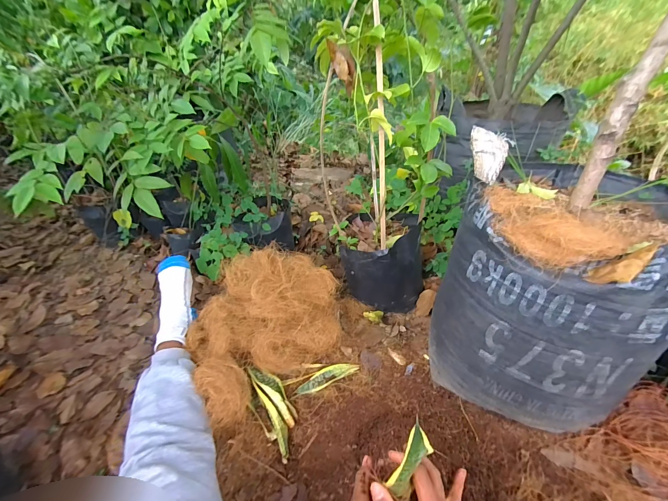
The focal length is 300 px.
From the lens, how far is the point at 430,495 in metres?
0.343

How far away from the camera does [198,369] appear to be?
648 mm

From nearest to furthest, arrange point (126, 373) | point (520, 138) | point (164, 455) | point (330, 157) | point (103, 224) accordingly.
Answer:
point (164, 455) < point (126, 373) < point (520, 138) < point (103, 224) < point (330, 157)

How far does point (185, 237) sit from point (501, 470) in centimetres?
106.0

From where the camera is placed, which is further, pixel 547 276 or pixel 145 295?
pixel 145 295

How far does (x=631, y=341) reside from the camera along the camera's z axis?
1.398 feet

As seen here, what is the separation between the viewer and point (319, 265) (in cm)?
105.2

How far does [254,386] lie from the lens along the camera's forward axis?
0.658 meters

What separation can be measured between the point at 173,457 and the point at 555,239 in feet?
2.285

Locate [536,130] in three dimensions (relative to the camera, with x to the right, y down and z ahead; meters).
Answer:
(0.602, -0.356, 0.886)

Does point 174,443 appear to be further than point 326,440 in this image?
No

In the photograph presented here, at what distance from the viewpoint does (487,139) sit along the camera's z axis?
523 mm

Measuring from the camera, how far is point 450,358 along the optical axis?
626 mm

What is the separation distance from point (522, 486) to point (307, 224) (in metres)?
0.922

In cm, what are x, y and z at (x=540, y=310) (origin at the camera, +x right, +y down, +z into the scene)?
(31.4, 9.2, 45.3)

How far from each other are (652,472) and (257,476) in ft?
2.201

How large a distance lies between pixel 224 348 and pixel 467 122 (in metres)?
0.942

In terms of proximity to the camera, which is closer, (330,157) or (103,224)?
(103,224)

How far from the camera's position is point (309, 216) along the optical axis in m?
1.171

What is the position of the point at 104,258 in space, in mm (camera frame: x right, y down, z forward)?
(-914, 33, 1184)

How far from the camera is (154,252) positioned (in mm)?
1143

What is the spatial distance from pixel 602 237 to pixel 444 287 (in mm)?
289

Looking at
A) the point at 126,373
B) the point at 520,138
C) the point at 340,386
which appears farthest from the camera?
the point at 520,138
